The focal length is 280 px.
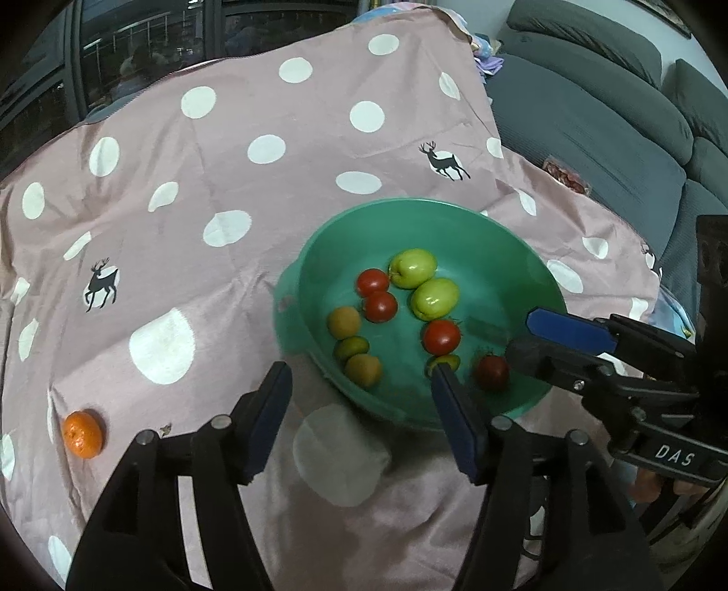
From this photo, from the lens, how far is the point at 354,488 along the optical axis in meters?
0.144

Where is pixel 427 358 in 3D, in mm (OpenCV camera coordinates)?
(52, 51, 229)

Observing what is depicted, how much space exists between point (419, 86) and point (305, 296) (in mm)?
509

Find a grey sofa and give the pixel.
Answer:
[614,118]

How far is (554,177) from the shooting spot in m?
0.456

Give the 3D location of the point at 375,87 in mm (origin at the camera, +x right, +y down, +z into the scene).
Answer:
(19, -414, 437)

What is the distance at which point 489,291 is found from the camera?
0.263 metres

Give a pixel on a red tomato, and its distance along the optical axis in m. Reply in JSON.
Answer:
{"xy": [492, 372], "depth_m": 0.185}

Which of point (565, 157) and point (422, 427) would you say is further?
point (565, 157)

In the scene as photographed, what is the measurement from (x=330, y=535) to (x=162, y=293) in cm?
28.1

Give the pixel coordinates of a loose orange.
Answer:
(83, 433)

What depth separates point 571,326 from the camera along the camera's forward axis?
0.126m

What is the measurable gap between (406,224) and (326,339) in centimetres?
13.2

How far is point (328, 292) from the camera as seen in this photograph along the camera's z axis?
0.241m

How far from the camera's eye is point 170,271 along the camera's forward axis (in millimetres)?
267

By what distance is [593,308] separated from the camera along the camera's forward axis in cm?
28.3

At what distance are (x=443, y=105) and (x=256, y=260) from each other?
48.3 cm

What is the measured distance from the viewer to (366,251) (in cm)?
26.2

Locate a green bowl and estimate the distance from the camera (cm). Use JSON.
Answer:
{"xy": [514, 246], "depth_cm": 22.7}

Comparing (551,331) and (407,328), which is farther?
(407,328)

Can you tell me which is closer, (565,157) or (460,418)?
(460,418)
